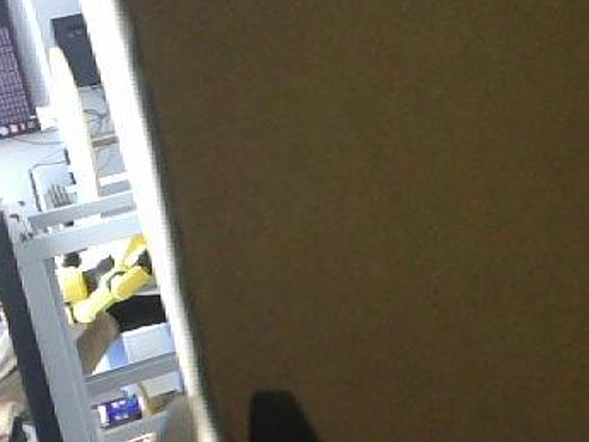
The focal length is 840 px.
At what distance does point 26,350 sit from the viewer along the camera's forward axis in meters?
1.906

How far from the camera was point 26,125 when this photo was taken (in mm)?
6283

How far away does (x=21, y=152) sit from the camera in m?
6.306

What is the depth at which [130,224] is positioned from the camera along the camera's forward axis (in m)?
1.972

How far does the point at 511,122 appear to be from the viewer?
17.1cm

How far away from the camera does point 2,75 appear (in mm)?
6195

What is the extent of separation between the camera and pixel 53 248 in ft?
6.355

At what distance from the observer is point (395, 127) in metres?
0.165
